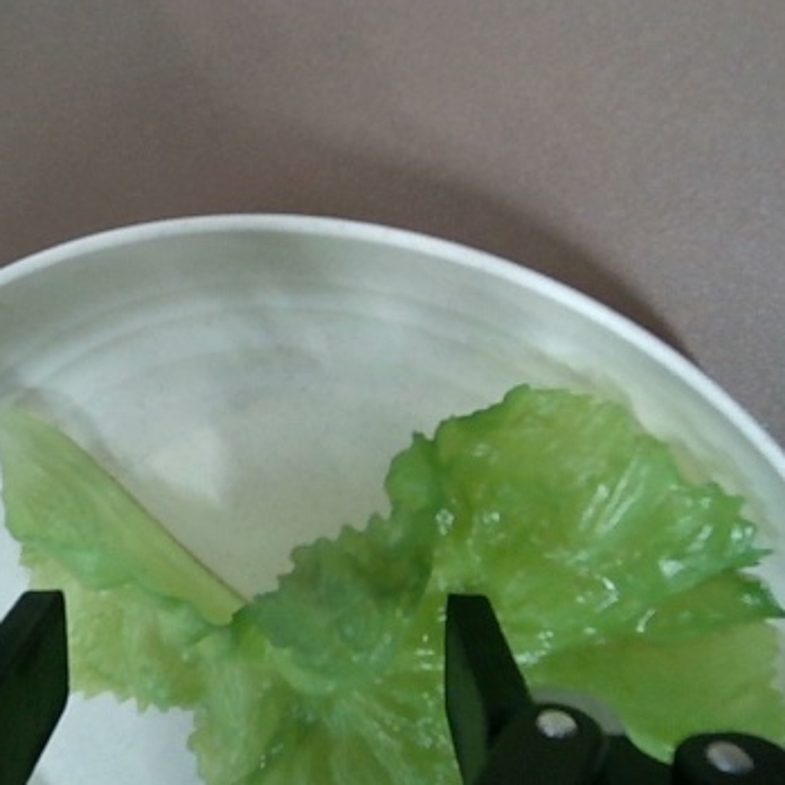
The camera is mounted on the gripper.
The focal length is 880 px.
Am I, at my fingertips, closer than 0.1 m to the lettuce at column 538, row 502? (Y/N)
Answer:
Y
